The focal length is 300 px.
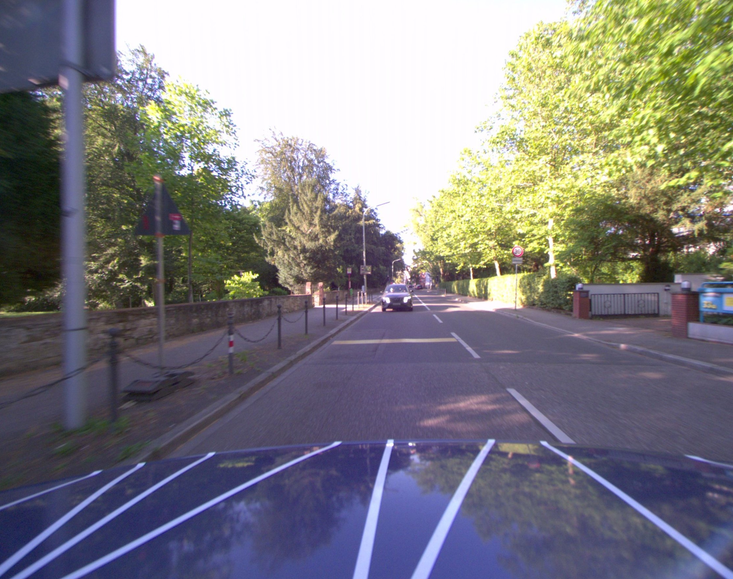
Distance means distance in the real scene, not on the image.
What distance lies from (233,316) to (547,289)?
1414cm

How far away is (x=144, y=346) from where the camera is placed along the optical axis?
751 cm

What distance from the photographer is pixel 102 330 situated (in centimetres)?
657

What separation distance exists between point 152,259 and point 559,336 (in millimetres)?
10065

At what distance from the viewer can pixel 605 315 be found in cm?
1174

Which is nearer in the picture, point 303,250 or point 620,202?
point 620,202

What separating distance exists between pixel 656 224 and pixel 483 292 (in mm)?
14609

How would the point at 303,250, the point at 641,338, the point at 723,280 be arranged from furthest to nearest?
the point at 303,250, the point at 641,338, the point at 723,280

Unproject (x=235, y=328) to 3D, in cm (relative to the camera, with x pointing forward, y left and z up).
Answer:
(1114, 467, -139)

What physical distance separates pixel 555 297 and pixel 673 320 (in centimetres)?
623

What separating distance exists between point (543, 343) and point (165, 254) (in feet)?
102

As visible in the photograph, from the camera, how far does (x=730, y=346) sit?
5951 millimetres

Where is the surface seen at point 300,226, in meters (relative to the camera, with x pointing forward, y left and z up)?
(24.95, 5.29, 5.08)

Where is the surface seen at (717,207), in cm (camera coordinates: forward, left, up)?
(1229, -1597, 371)

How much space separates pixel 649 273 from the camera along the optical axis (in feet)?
46.3

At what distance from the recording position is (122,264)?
26.6 meters

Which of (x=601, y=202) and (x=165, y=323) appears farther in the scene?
(x=601, y=202)

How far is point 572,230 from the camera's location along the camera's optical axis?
41.3ft

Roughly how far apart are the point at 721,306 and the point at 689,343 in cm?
110

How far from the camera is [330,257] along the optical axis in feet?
76.9

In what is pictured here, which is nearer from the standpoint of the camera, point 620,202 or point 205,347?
point 205,347

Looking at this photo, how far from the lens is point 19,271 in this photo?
7441 millimetres

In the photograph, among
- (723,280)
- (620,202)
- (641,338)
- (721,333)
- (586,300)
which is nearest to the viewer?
(721,333)
